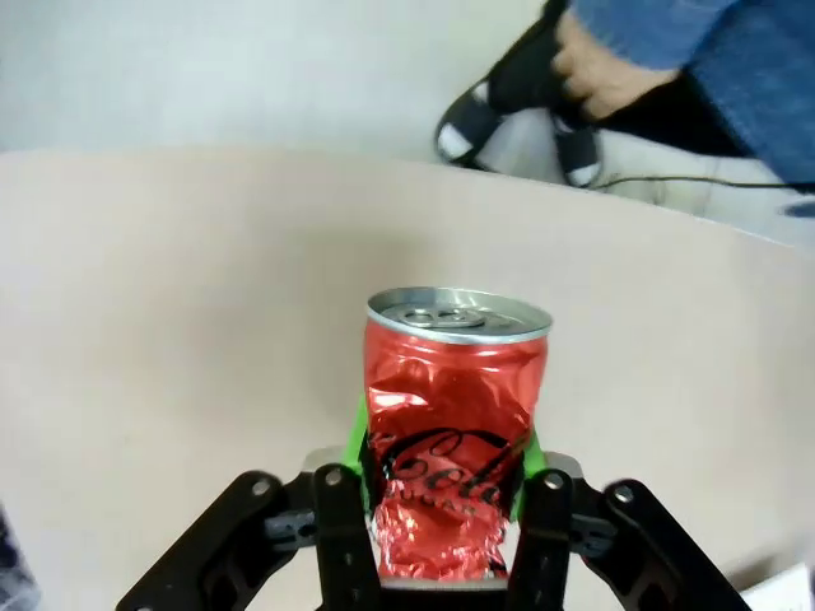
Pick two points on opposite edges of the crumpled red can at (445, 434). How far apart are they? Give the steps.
Physical size ≈ 4.4 cm
Opposite edges: (368, 429), (528, 441)
Size in the image = √((528 - 368)² + (441 - 429)²) = 160 px
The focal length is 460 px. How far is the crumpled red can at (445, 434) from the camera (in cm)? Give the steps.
Depth = focal length · physical size / size in the image = 460 · 4.4 / 160 = 12.7 cm
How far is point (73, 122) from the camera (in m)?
0.838
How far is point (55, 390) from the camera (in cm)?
20.0
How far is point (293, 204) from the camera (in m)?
0.192
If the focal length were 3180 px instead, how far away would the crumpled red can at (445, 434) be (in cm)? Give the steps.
Depth = focal length · physical size / size in the image = 3180 · 4.4 / 160 = 87.5 cm
